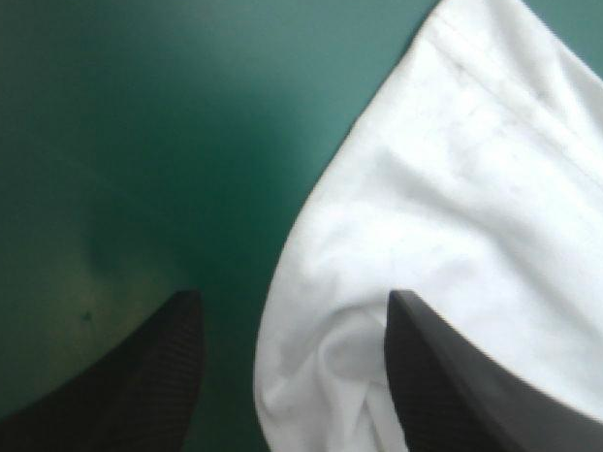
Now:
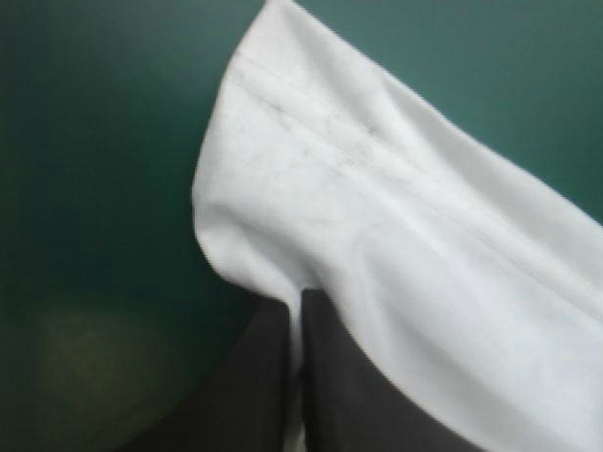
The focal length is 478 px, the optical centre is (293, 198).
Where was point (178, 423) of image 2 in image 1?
on the gripper
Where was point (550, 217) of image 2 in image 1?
out of view
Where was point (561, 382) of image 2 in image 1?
out of view
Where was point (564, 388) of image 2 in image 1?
out of view
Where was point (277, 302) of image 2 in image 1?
on the gripper
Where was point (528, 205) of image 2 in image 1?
out of view
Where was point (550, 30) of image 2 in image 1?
out of view
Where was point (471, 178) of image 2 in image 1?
out of view
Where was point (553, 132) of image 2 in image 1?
out of view
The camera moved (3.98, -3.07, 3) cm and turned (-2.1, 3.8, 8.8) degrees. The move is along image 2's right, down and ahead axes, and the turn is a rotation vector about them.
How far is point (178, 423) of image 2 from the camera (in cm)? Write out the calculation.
Match in image 1: it moves with the camera, so can't triangulate
Depth ~ 6.5 cm
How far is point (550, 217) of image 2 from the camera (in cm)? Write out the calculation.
Match in image 1: out of view, so can't triangulate
Depth ~ 12.0 cm
